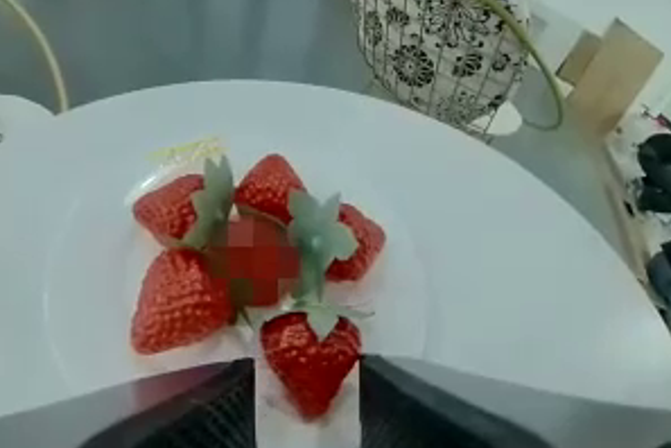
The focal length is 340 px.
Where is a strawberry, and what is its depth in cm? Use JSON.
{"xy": [308, 354], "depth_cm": 9.6}
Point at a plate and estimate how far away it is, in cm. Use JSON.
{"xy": [82, 326], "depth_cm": 10.5}
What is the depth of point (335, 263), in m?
0.13
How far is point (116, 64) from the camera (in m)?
1.43
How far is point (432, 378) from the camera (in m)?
0.06
